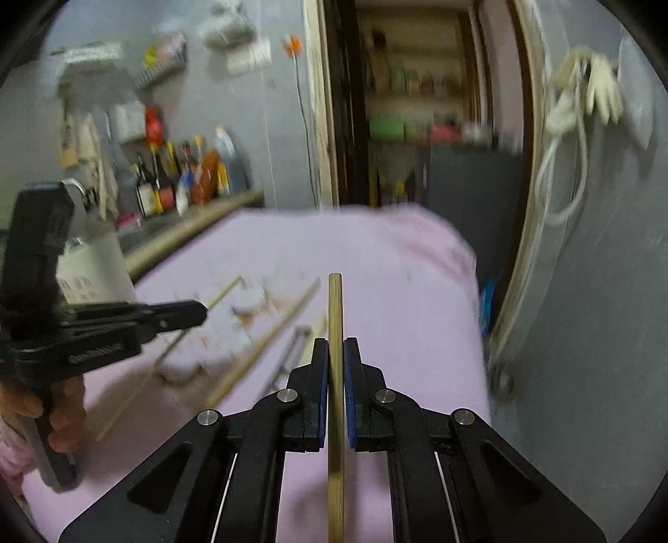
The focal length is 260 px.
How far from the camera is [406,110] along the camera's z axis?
5.267 feet

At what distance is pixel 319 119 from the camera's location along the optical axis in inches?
27.09

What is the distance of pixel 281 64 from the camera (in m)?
0.595

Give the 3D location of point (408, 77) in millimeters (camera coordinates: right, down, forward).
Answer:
(592, -1540, 1449)

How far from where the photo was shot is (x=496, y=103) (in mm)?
1103

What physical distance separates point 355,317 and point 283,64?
812 mm

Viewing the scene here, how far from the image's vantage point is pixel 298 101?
2.164 ft

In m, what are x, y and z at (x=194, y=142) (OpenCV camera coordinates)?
(-0.533, -0.533, 0.795)

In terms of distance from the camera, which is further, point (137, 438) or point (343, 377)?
point (137, 438)

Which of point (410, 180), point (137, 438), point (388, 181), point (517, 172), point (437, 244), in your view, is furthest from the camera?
point (388, 181)

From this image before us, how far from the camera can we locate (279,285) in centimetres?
31.8

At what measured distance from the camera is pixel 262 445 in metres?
0.057

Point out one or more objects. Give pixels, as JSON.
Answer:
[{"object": "pink sleeve", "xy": [11, 451]}]

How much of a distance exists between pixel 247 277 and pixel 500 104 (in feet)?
5.634

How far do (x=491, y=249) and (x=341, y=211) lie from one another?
94.8 centimetres

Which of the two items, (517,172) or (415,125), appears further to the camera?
(415,125)

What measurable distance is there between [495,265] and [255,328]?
123.4cm

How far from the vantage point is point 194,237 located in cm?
57.7
